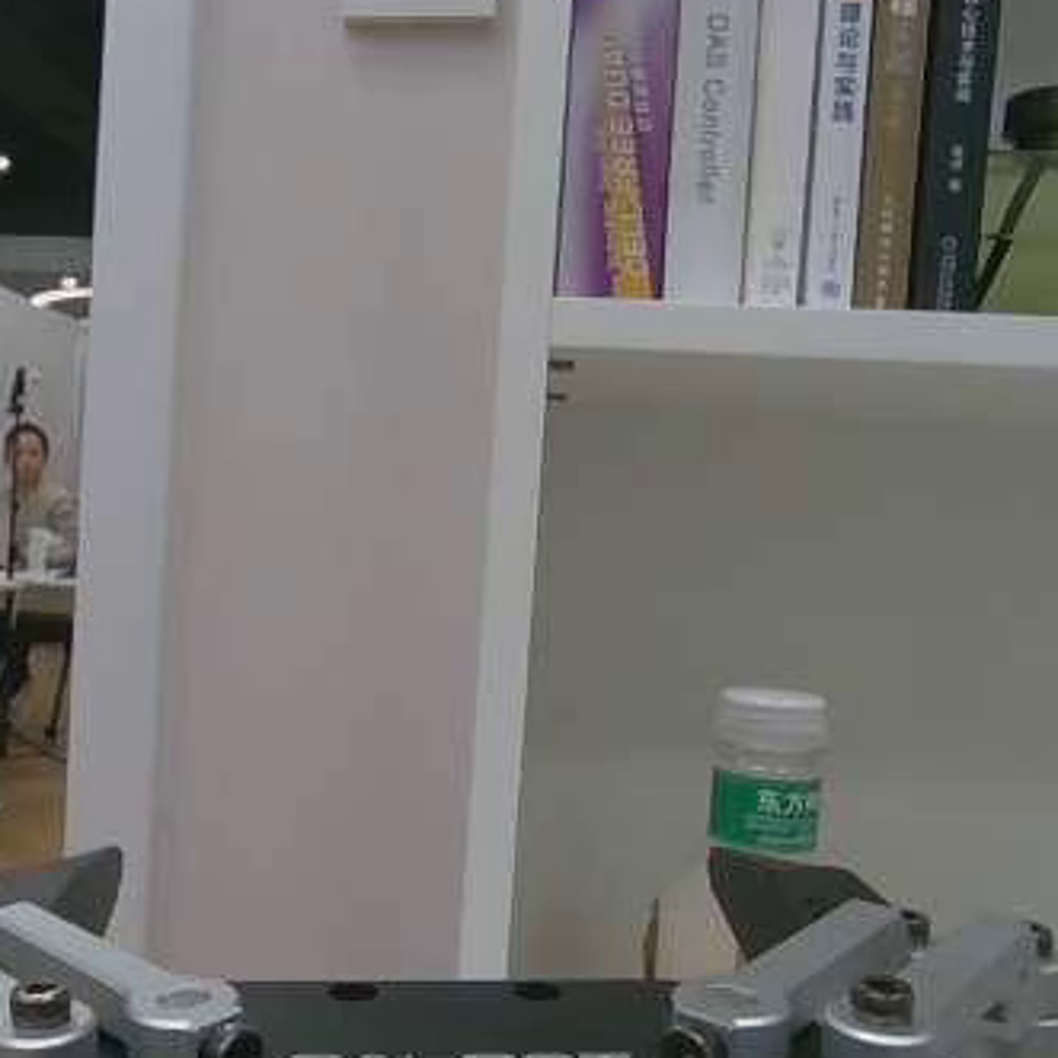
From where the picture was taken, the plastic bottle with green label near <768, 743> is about 18 inches away.
